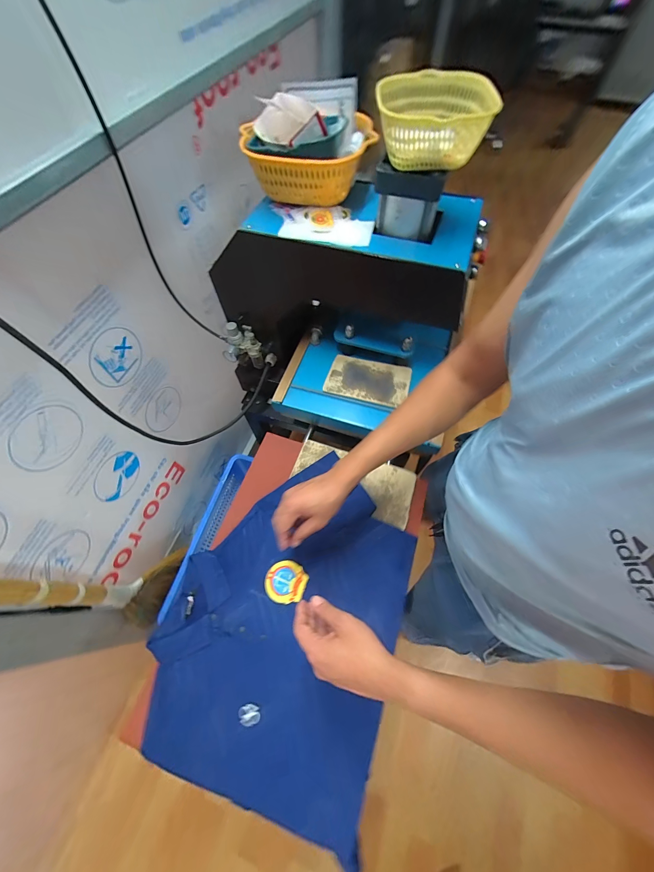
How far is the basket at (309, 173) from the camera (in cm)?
59.5
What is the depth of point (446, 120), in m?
0.438
